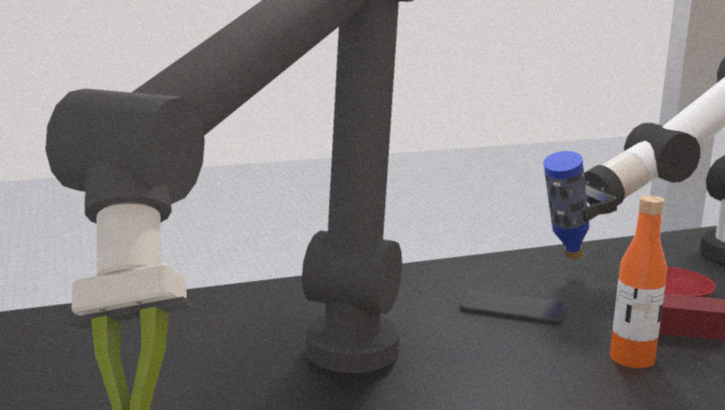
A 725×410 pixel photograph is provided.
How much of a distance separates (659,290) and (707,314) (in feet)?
0.522

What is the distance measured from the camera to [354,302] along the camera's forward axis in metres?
1.082

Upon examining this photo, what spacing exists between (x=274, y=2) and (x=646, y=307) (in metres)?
0.624

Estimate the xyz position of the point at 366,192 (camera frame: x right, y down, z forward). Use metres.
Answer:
(0.005, -0.016, 1.061)

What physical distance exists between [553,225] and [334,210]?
474mm

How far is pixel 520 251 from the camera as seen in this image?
5.090 ft

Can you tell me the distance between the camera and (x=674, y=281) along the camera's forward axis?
4.569 feet

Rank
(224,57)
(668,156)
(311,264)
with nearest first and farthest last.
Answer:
1. (224,57)
2. (311,264)
3. (668,156)

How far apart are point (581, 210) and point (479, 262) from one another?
0.224 meters

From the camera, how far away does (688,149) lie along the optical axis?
1.420 meters

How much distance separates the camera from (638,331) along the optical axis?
1.109 meters

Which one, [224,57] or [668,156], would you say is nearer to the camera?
[224,57]

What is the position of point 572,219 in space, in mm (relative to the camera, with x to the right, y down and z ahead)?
(344, 23, 1357)

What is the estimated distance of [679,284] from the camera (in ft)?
4.551

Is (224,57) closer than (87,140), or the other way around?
(87,140)

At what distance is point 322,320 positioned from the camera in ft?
3.837

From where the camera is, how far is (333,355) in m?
1.088
